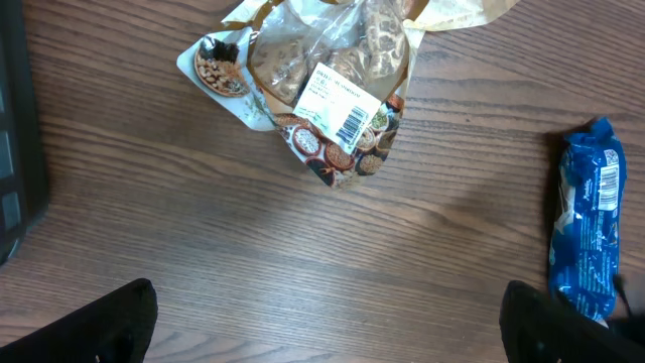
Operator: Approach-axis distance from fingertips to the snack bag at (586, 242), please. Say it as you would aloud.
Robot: Six inches.
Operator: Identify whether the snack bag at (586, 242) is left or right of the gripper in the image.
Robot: Right.
